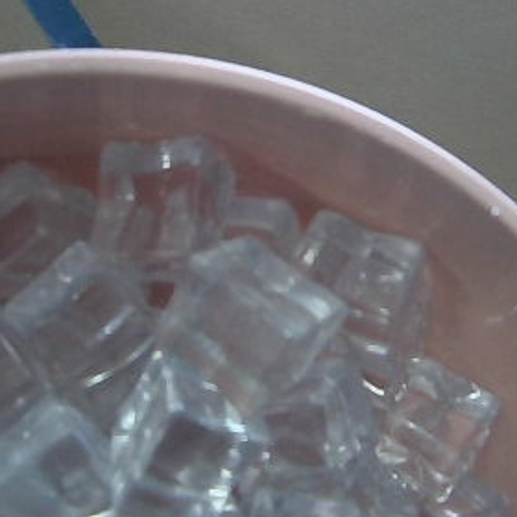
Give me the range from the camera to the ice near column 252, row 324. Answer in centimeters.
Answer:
15.3
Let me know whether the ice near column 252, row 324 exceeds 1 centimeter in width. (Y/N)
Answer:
Y
